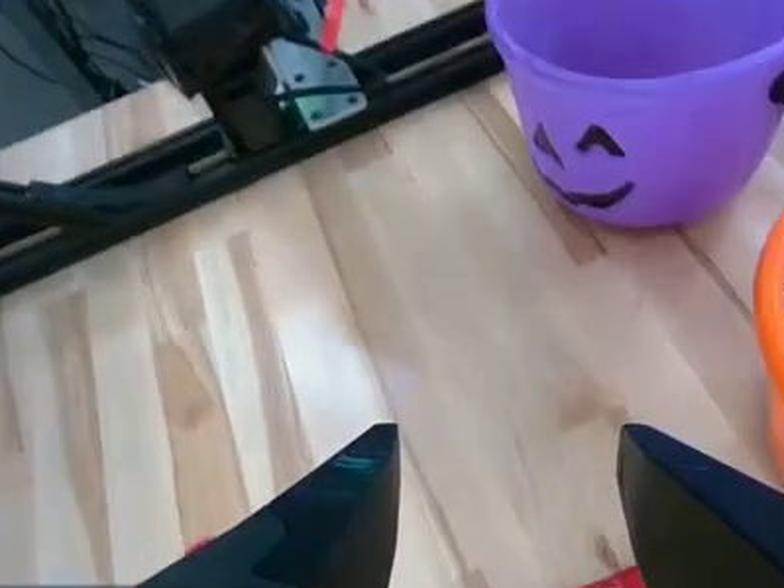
[request] Is the purple bucket at (631, 146) closer to the image's left edge than to its right edge?
[A] yes
[B] no
[reply] B
[request] If the camera swivels sideways, in which direction, left or right, does the purple bucket at (631, 146) get centred before it is lost?
[A] left
[B] right
[reply] B
